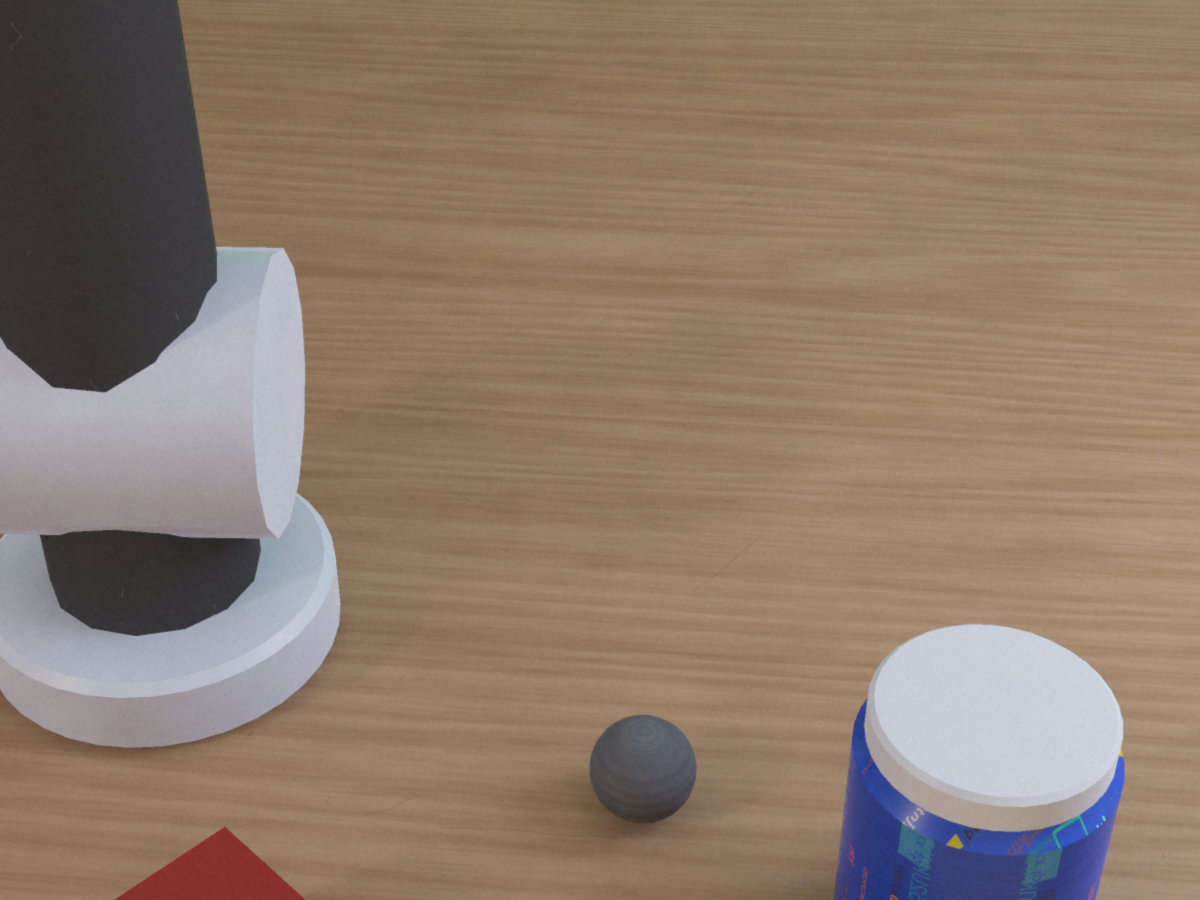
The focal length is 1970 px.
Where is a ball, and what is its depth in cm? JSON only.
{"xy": [642, 768], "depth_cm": 71.2}
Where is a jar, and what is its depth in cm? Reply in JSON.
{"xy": [981, 772], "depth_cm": 59.8}
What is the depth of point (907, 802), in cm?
60.9
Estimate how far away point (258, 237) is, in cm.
106.1
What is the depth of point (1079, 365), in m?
0.97
